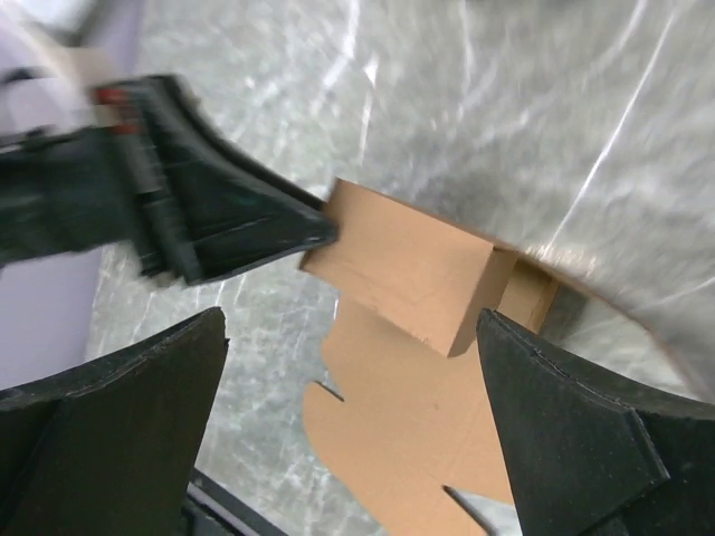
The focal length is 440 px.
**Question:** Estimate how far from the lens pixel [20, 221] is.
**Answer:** 8in

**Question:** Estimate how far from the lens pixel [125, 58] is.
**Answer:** 28in

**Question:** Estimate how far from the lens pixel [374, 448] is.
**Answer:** 13in

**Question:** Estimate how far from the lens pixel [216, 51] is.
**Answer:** 22in

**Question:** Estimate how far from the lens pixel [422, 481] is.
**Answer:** 12in

